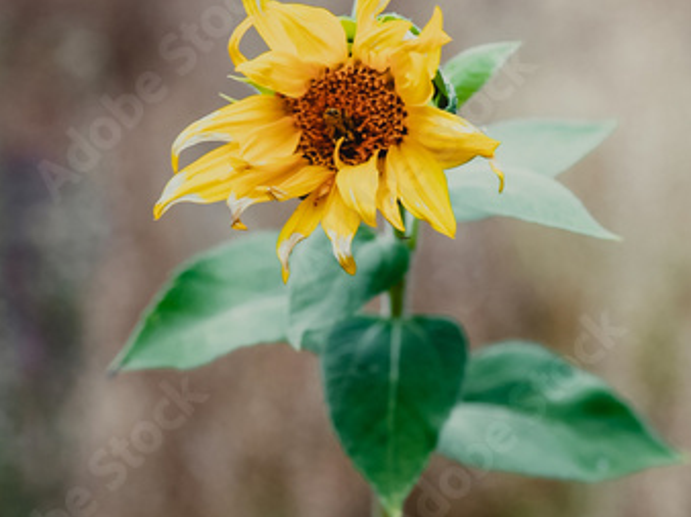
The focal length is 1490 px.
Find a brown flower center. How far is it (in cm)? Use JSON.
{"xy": [348, 115], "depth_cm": 37.5}
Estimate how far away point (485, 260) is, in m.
0.570
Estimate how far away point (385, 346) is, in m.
0.427
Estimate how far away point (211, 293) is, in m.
0.459
